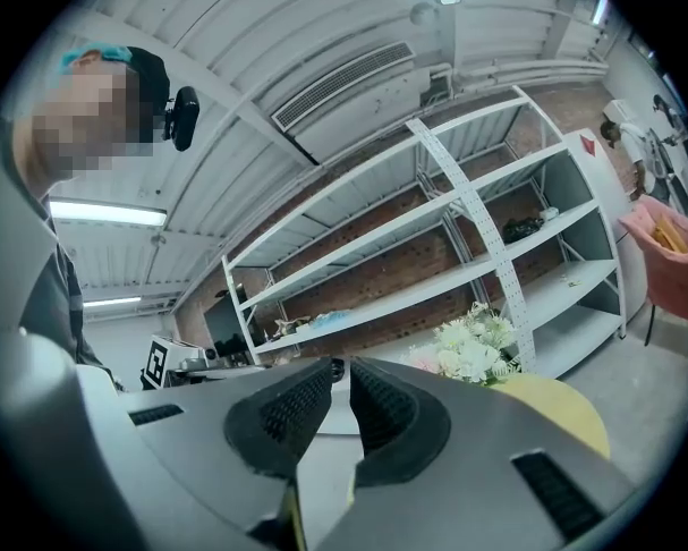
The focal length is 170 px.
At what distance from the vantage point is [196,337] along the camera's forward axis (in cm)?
311.4

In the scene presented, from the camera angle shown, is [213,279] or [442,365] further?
[213,279]

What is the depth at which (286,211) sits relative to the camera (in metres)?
2.045

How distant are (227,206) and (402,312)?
100.46 inches

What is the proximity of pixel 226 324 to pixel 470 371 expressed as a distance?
2.409 m

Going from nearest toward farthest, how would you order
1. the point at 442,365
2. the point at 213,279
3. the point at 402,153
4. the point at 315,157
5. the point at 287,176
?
the point at 442,365, the point at 402,153, the point at 315,157, the point at 287,176, the point at 213,279

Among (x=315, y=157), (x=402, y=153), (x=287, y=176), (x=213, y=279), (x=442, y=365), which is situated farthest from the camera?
(x=213, y=279)

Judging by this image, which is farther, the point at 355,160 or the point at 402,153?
the point at 355,160

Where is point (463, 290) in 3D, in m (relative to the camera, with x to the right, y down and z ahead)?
(1.043, 0.132, 1.339)

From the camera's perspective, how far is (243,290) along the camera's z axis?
5.455ft

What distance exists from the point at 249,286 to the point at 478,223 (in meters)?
2.605

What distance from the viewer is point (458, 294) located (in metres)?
1.358

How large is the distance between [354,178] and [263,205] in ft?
4.825

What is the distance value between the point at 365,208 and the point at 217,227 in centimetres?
227.4

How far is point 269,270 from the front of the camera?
2.063 meters

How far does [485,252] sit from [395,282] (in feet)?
2.808

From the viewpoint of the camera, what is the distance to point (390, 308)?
94.0 centimetres

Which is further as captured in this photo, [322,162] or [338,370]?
[322,162]

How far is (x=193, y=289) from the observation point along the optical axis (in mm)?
3001

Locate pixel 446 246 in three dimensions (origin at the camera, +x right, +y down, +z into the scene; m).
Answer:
(0.903, -0.257, 1.393)

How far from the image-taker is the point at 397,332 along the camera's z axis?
155.6 cm

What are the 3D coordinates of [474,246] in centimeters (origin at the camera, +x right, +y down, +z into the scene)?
(112.4, -25.1, 127.8)

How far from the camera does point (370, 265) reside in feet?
5.391
